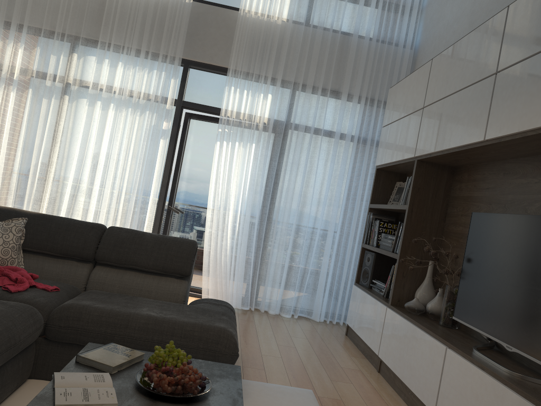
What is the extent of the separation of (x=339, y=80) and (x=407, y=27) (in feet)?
3.06

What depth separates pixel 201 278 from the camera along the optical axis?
5.22 metres

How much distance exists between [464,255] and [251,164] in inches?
98.4

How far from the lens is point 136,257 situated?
3.14 meters

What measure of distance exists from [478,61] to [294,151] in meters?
2.30

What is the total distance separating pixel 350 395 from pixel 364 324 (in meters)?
1.10

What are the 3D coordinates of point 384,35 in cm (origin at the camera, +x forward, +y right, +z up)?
(509, 124, 182)

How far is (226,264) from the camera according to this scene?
4616 mm

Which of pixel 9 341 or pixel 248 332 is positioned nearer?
pixel 9 341

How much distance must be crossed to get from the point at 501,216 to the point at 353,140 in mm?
2436

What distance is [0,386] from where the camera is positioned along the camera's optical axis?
2025 mm

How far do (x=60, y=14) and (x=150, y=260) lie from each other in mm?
3021

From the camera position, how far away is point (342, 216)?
4990mm

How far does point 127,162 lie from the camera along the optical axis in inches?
192

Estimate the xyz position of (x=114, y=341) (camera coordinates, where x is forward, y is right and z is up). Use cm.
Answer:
(241, -80, -71)

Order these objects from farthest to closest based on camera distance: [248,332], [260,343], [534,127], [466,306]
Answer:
[248,332] > [260,343] > [466,306] > [534,127]

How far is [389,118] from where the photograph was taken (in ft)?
14.6

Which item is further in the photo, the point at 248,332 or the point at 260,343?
the point at 248,332

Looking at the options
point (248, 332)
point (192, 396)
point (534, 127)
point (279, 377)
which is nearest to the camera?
point (192, 396)

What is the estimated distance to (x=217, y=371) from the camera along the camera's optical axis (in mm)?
2064

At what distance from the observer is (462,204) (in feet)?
11.3

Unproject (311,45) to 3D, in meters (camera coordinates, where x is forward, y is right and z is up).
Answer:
(5.00, 0.44, 1.68)

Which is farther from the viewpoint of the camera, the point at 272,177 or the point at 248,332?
the point at 272,177
